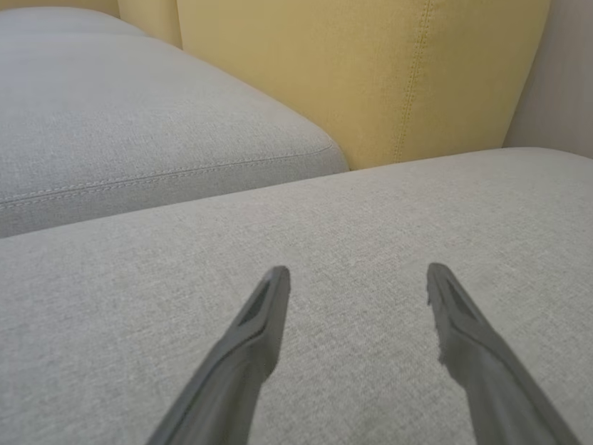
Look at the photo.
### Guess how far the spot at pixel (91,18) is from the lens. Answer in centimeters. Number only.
161.4

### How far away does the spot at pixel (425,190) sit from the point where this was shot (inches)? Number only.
11.6

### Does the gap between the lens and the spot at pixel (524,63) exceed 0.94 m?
no

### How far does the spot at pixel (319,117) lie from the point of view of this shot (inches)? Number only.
24.9

